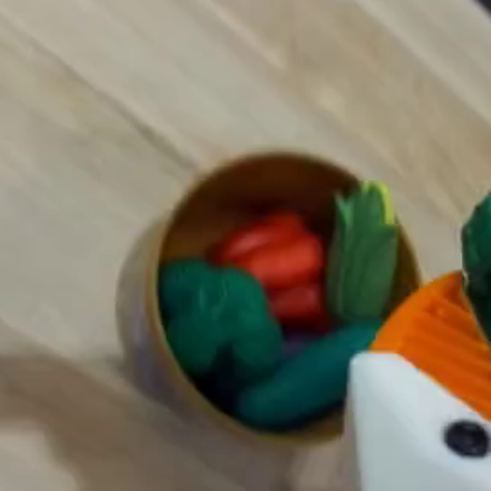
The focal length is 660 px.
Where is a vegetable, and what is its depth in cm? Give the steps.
Location: (302, 392)
Endpoints: (296, 354), (333, 406)
Apparent size = √((333 - 296)² + (406 - 354)²) = 64 px
Physical size ≈ 3.2 cm
Depth = focal length × physical size / apparent size = 660 × 3.2 / 64 = 33.0 cm
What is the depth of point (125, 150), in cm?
39.0
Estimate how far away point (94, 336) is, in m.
0.359
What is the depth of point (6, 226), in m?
0.351
